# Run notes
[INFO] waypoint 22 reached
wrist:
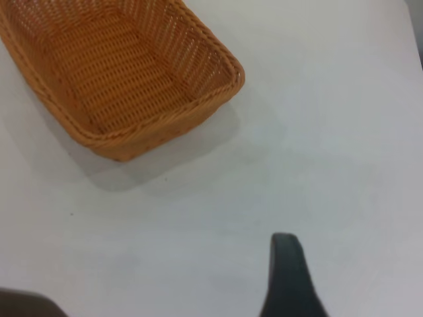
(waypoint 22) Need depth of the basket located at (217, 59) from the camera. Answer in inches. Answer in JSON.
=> {"result_in": 18.4}
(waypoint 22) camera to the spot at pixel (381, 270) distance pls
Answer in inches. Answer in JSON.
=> {"result_in": 17.3}
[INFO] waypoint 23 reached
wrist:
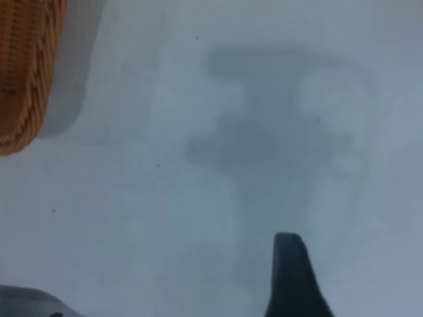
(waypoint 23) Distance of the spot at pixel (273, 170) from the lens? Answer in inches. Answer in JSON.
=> {"result_in": 15.5}
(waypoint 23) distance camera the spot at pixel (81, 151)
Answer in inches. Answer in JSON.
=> {"result_in": 15.0}
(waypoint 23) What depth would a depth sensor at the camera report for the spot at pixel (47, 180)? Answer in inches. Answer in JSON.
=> {"result_in": 15.2}
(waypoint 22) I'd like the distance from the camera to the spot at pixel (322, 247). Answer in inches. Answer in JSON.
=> {"result_in": 17.6}
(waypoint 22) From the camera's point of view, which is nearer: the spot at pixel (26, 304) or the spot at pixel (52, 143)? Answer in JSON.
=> {"result": "spot at pixel (26, 304)"}
